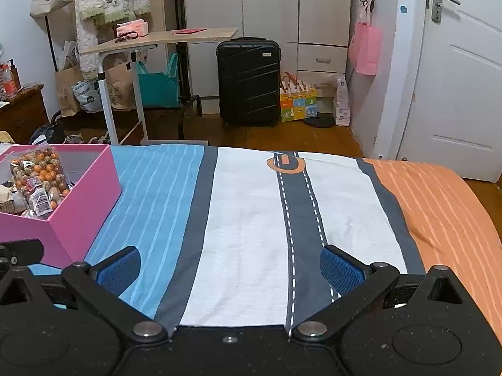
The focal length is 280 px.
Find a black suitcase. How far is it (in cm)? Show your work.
Pixel: (248, 82)
Edge pixels: (218, 81), (280, 81)
Apparent size = 280 - 218 = 62 px
Physical size: about 36.0 cm
Depth = focal length * physical size / apparent size = 280 * 36.0 / 62 = 162.6 cm
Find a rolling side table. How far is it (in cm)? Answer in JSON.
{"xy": [158, 39], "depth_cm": 91.4}
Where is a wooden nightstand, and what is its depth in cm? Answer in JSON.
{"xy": [5, 110], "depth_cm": 94.5}
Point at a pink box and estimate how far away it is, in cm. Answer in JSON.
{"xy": [80, 214], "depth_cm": 38.1}
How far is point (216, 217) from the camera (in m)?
0.465
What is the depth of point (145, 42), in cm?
88.4
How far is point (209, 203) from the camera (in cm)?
49.6
